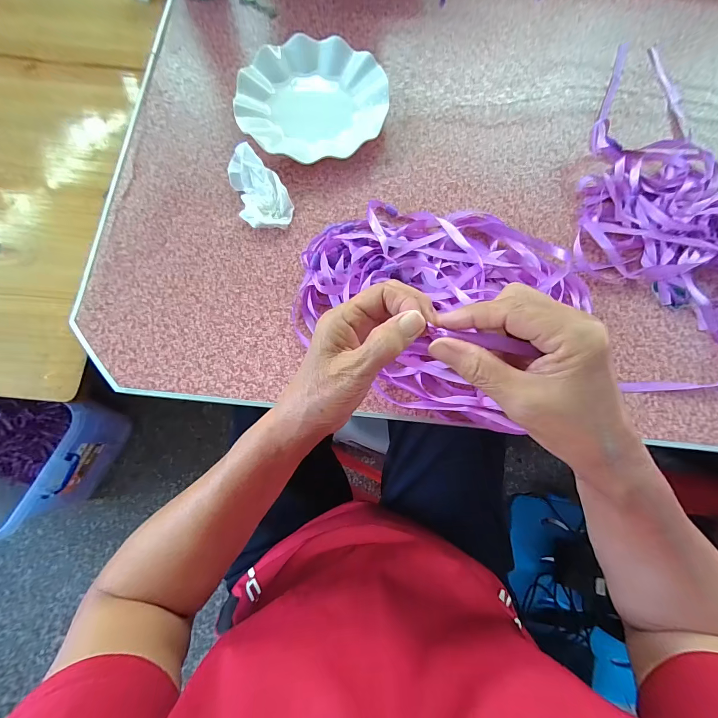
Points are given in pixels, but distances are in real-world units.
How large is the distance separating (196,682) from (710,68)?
2.871 ft

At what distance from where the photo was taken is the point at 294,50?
0.422 metres

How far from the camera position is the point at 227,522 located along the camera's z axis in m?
0.265

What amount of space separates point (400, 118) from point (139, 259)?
366mm

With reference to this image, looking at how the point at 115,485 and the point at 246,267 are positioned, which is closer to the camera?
the point at 246,267

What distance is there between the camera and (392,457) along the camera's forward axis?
1.604 feet

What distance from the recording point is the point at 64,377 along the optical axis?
36.6 centimetres

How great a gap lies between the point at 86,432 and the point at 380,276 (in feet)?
3.198

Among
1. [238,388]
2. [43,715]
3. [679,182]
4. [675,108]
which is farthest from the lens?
[675,108]

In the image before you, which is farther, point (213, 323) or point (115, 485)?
point (115, 485)

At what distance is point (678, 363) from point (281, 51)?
1.959ft

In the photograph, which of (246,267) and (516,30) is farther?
(516,30)

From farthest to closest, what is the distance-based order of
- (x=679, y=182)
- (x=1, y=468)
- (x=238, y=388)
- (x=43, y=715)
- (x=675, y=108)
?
(x=1, y=468), (x=675, y=108), (x=679, y=182), (x=238, y=388), (x=43, y=715)

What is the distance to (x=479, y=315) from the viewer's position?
0.203 meters

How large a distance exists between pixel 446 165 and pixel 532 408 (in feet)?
1.165

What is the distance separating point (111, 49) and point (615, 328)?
0.771 metres

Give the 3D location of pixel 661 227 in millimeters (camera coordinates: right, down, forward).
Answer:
(351, -153, 390)

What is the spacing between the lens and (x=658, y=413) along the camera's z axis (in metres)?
0.355

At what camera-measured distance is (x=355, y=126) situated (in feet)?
1.352

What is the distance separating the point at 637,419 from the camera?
1.159 feet

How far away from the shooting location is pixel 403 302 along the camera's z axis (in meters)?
0.227

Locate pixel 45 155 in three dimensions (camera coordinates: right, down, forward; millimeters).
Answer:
(-403, -261, 430)

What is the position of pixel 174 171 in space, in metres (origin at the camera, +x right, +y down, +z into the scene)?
(-0.221, -0.224, 0.401)
